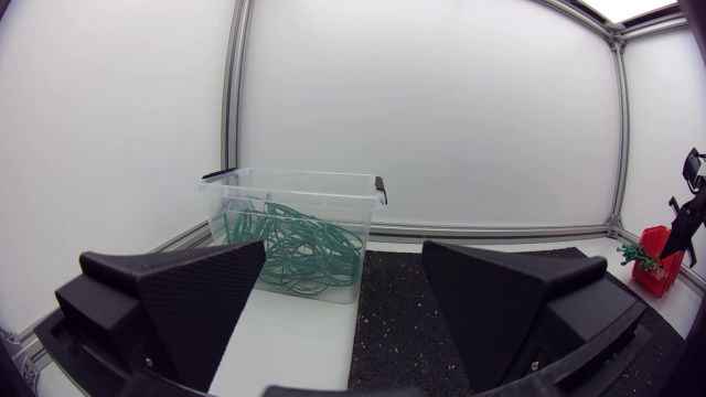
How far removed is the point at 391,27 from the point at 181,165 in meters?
0.599

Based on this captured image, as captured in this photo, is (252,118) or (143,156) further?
(252,118)

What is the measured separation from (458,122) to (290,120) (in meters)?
0.429

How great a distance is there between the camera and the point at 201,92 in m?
0.493

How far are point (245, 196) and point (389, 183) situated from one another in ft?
1.287

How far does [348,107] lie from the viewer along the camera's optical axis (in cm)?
60.0

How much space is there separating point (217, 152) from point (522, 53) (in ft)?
2.921

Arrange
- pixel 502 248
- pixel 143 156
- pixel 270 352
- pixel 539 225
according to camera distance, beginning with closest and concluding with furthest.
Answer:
pixel 270 352
pixel 143 156
pixel 502 248
pixel 539 225

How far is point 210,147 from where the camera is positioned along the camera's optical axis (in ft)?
1.839

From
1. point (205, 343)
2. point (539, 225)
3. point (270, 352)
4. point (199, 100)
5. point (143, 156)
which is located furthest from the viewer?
point (539, 225)

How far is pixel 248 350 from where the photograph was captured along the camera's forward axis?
0.767 ft

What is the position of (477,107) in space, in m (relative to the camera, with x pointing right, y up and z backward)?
(0.345, 0.186, -0.558)

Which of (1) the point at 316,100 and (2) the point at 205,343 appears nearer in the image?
(2) the point at 205,343

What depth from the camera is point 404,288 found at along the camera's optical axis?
0.374 metres

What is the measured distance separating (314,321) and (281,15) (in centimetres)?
71.6

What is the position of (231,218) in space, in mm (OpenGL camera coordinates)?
(-164, -57, -339)

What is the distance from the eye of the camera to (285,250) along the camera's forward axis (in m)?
0.334

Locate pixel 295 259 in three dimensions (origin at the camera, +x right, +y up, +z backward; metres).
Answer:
(-0.067, -0.113, -0.336)

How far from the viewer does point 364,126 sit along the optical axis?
60.3 centimetres

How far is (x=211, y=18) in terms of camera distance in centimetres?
45.8

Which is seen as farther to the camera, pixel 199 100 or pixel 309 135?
pixel 309 135

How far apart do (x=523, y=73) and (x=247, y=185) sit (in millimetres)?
765

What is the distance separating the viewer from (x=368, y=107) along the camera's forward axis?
594 mm
